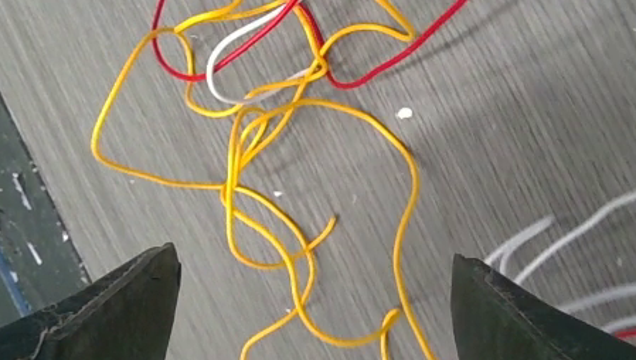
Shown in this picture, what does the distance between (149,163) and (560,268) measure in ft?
0.572

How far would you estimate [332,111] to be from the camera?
0.729ft

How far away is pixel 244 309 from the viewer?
264mm

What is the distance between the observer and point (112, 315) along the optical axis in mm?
106

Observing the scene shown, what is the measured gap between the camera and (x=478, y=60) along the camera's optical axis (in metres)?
0.193

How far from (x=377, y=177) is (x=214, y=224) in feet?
0.264

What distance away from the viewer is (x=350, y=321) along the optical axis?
9.39 inches

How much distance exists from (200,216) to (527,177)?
0.138m

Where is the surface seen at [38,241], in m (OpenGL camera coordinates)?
(-0.147, -0.033, -0.323)

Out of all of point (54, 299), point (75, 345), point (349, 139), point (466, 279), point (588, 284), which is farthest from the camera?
point (54, 299)

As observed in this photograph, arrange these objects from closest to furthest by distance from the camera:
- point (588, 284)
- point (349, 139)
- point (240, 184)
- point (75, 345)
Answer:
point (75, 345)
point (588, 284)
point (349, 139)
point (240, 184)

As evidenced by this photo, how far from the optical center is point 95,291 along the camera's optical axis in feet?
0.370

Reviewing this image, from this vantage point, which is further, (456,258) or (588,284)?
(588,284)

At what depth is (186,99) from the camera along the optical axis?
0.832ft

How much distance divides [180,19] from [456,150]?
12.2cm

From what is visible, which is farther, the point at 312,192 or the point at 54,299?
the point at 54,299

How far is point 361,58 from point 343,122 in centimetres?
2.4

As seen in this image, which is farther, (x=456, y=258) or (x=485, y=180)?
(x=485, y=180)

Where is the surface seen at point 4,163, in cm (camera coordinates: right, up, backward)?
(-16.4, 0.8, -32.2)

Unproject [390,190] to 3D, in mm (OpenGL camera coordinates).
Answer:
(26, -4, -218)

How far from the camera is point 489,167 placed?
0.199 m

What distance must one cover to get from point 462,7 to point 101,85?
165mm

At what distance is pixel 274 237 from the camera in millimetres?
247
